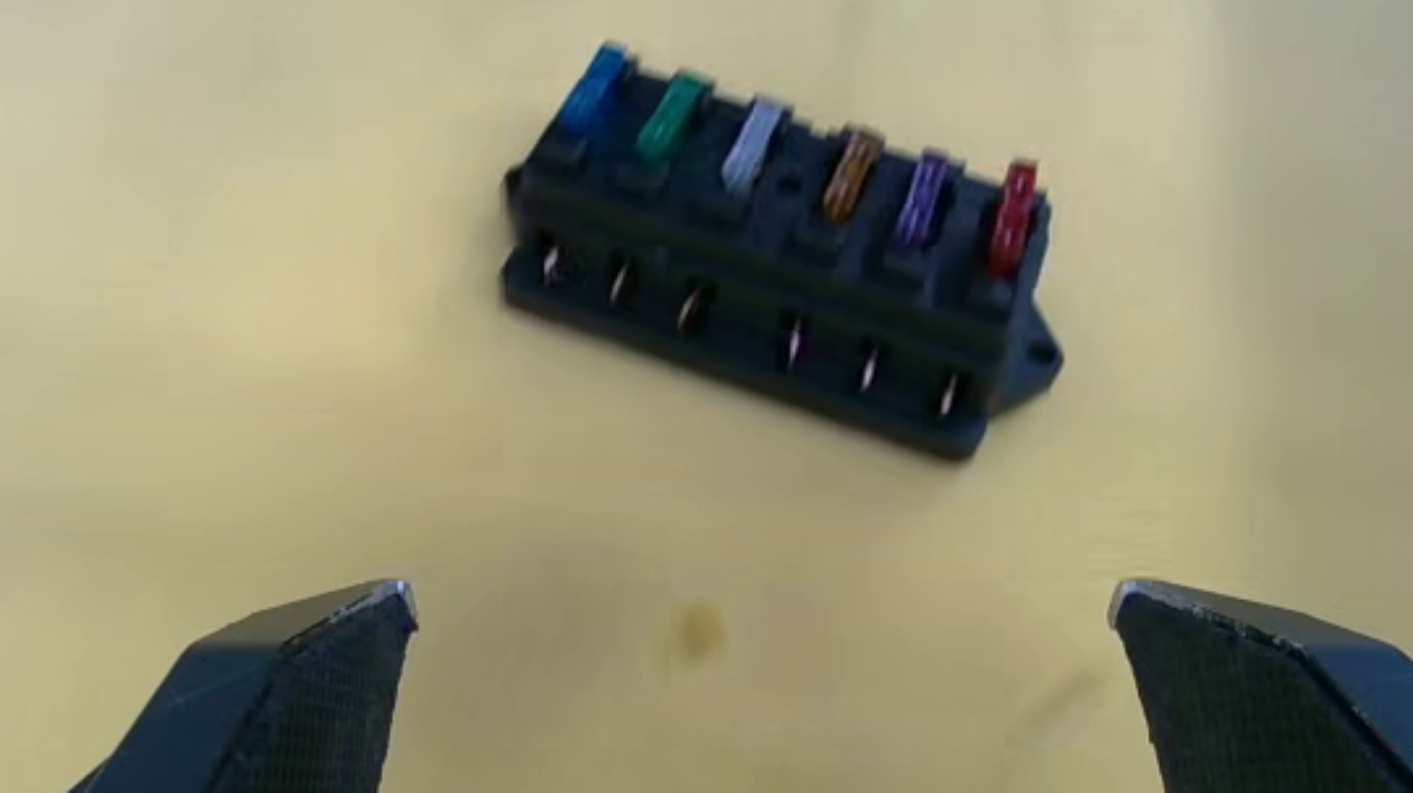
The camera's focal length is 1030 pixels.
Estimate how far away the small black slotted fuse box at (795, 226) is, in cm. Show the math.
True span ~ 4.8 cm
Edges: (751, 385), (823, 131)
Span in the image = sqrt((823 - 751)**2 + (385 - 131)**2) = 264 px
Depth = focal length * true span / span in the image = 1030 * 4.8 / 264 = 18.7 cm
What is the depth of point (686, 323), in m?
0.183
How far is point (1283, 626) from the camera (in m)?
0.079
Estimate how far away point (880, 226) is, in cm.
17.6
